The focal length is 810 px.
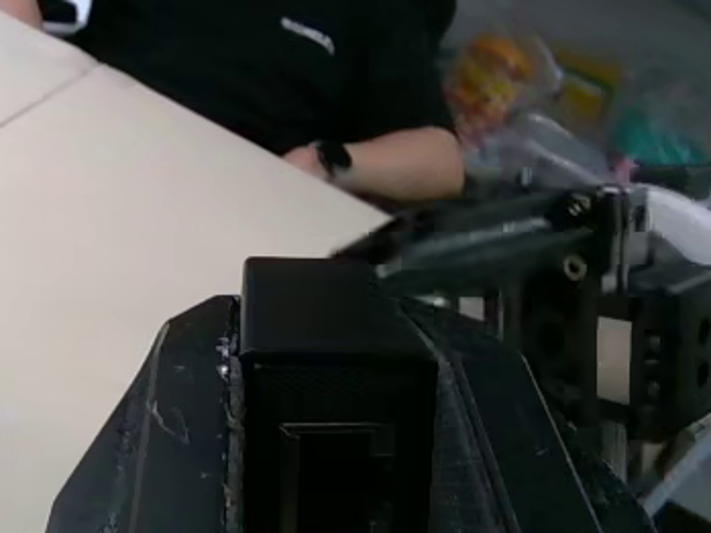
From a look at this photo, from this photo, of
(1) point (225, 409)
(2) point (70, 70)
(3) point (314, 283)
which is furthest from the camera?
(2) point (70, 70)

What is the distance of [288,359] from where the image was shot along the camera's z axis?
7.5cm

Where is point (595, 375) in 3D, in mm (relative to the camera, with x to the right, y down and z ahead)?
(48, 22, 173)

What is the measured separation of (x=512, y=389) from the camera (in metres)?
0.08

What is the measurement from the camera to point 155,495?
2.36 inches

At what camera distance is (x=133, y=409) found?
0.07 meters

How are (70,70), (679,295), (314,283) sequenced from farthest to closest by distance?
(70,70) → (679,295) → (314,283)

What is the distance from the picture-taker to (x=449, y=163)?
40.88 inches

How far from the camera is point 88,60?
65.4 centimetres

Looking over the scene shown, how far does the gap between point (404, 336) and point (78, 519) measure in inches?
1.39

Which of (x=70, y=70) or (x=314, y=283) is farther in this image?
(x=70, y=70)

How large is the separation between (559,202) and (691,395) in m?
0.05

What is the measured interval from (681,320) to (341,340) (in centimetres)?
11.0

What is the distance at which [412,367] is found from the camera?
0.253ft

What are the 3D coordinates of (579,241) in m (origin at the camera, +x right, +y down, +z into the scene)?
(0.045, -0.005, 0.174)

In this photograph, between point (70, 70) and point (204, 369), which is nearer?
point (204, 369)

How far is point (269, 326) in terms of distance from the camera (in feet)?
0.27

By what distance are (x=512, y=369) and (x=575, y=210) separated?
10.1cm

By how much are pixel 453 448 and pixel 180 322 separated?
0.03 metres

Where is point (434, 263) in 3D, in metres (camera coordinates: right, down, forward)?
(0.014, -0.001, 0.153)

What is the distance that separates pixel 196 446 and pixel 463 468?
2.2 centimetres

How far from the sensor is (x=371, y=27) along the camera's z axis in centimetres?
103.1

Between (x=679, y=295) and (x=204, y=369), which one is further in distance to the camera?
(x=679, y=295)
